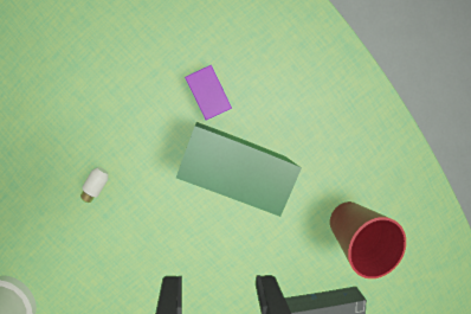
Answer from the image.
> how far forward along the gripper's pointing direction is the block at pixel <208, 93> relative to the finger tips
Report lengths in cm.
The forward distance from the fingertips along the gripper's axis to the block at pixel <208, 93> is 31.7cm.
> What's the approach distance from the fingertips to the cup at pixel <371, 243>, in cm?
In the pointing direction, the distance still to close between the jaws and the cup at pixel <371, 243> is 24.7cm.
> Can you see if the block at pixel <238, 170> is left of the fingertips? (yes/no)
no
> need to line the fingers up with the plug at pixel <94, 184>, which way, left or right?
Relative to the end effector, the plug at pixel <94, 184> falls on the left.
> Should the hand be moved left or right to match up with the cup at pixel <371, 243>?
To center on the cup at pixel <371, 243>, the arm must translate right.
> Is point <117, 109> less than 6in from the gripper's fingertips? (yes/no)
no
